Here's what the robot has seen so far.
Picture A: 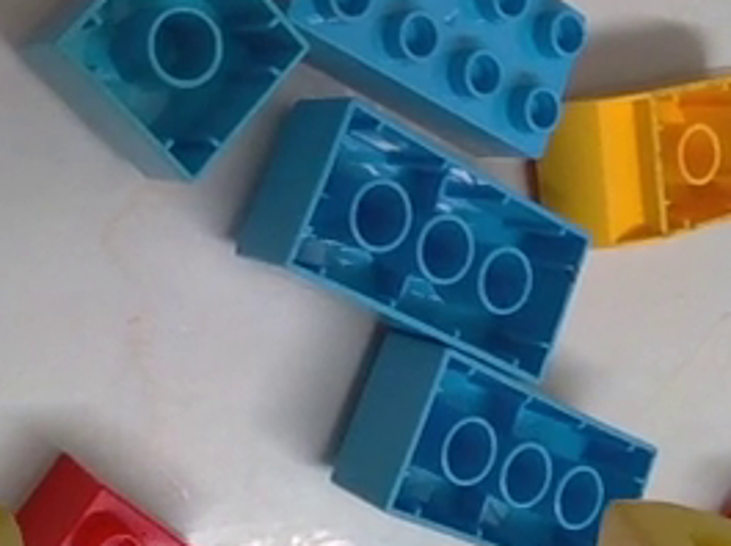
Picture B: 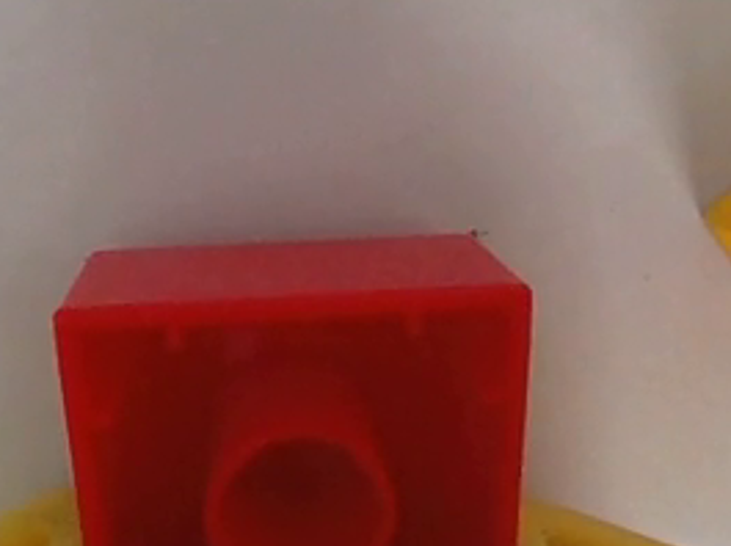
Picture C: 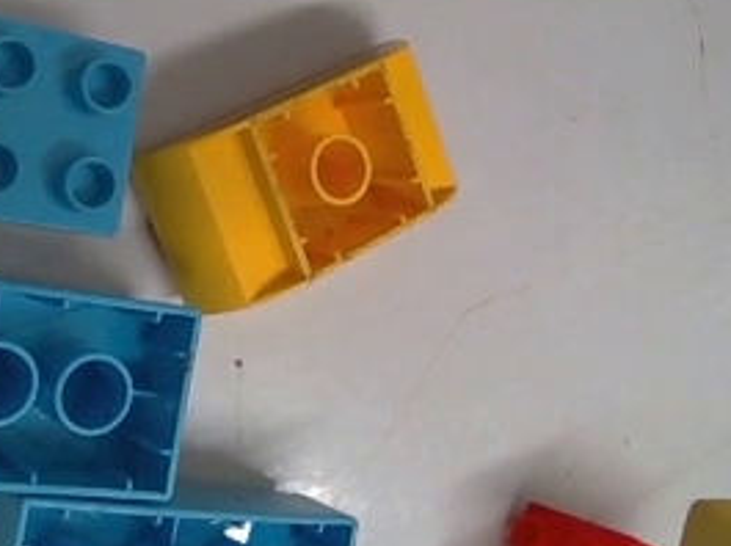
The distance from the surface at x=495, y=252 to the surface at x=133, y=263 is 8.8 centimeters.
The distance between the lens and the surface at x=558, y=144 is 25.8 centimeters.
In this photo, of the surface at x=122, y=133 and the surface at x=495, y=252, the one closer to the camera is the surface at x=122, y=133.
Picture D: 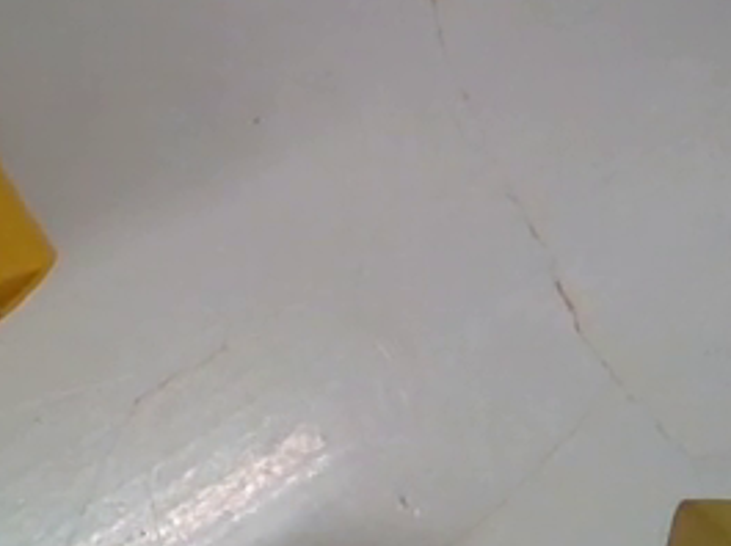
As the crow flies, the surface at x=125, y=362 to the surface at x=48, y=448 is 1.9 centimeters.
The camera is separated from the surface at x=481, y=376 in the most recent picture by 23.4 centimeters.
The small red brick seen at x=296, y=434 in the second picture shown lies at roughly 6.7 centimeters from the camera.
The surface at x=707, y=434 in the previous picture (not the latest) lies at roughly 29.5 centimeters from the camera.
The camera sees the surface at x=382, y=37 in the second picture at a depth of 9.2 centimeters.
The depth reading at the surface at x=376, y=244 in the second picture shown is 9.0 centimeters.
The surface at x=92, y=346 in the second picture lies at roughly 7.1 centimeters from the camera.
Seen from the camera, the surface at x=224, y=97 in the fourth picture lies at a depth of 19.5 centimeters.
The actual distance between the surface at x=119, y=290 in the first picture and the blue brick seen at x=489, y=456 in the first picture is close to 7.7 centimeters.
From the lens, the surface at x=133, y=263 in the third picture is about 19.8 centimeters away.
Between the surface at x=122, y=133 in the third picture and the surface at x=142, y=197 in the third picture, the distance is 2.0 centimeters.
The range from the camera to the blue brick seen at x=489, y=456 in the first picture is 21.3 centimeters.
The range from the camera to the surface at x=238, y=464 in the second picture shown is 6.7 centimeters.
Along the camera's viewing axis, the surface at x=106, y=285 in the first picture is 18.8 centimeters out.
